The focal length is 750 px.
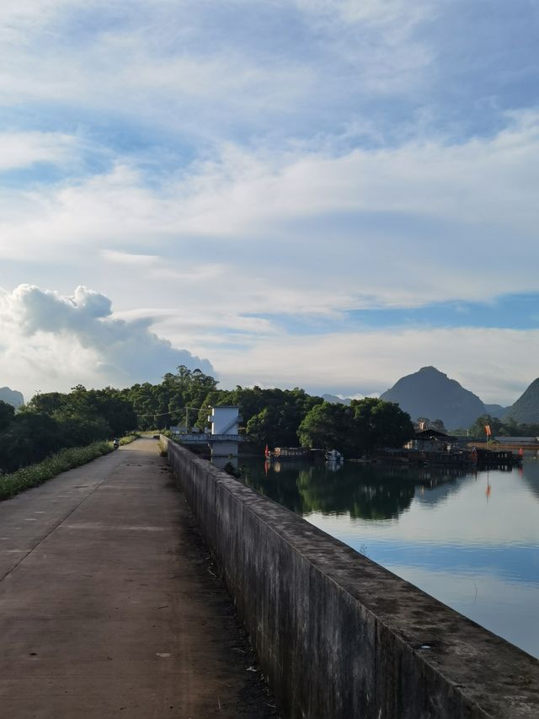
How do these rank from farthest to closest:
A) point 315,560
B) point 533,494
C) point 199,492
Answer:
1. point 533,494
2. point 199,492
3. point 315,560

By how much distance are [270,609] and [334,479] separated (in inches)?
2925

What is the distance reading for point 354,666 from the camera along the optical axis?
3.48 meters

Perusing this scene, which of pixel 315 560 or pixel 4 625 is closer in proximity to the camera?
pixel 315 560

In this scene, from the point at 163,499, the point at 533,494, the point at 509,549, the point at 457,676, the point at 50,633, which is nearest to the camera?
the point at 457,676

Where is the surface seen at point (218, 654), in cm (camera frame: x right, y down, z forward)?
(-43, 249, 634)

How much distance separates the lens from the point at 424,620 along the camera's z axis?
10.9 ft

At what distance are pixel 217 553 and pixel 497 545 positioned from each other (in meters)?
31.6

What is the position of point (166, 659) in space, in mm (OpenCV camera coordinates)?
(-844, 2453, 6137)

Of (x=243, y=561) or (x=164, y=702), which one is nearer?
(x=164, y=702)

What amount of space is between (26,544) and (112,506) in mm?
5910

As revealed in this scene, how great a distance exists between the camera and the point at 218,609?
7887 mm

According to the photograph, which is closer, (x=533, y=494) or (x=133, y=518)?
(x=133, y=518)

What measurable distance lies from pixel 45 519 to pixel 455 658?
13156 millimetres

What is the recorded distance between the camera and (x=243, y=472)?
2896 inches

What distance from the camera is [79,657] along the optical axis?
6.09 meters

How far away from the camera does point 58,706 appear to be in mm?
5066

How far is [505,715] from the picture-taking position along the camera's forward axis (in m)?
2.26

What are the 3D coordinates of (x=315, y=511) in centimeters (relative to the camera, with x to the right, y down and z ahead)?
(303, 1000, 4950)

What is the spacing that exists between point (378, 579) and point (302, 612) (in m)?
0.62

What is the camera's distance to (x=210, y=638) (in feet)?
22.3

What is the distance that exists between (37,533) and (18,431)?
63.1 metres

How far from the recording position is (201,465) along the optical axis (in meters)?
15.0
